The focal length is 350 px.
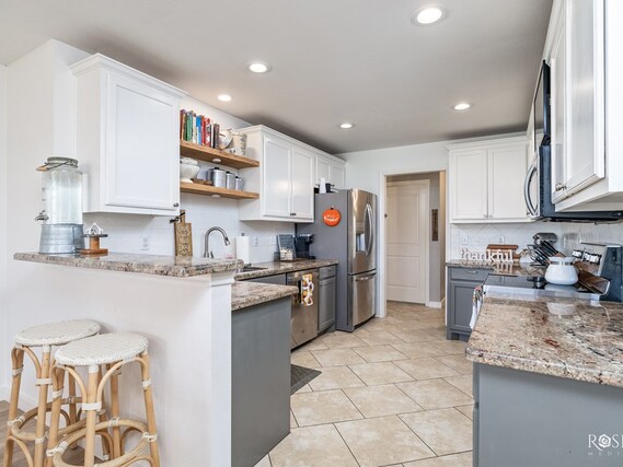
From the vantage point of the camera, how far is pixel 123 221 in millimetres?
2480

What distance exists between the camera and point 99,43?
2.17 meters

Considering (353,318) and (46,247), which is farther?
(353,318)

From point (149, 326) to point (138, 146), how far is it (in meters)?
1.27

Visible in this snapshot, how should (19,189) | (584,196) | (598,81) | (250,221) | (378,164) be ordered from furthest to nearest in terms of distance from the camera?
(378,164), (250,221), (19,189), (584,196), (598,81)

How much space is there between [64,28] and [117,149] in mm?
740

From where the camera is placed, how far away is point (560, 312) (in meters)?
1.57

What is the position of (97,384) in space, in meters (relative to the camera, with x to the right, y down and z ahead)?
(-0.82, 0.58, 1.30)

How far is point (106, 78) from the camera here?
207cm

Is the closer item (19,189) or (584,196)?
(584,196)

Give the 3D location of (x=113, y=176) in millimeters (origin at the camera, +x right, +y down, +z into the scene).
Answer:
(-1229, -352, 2107)

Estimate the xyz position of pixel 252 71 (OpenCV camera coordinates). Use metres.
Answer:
(-0.44, -1.21, 2.58)

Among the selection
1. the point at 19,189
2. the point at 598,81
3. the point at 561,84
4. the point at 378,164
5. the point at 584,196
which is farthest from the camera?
the point at 378,164

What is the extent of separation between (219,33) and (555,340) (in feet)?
7.37

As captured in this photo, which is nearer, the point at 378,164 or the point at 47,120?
the point at 47,120

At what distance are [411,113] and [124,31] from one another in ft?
8.47

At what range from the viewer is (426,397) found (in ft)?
8.57

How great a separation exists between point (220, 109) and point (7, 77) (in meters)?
1.64

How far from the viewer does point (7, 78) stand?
2.43 m

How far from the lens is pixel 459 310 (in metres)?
3.94

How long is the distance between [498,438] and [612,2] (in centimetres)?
121

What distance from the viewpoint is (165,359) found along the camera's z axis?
5.07 feet

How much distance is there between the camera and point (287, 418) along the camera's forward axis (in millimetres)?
2075
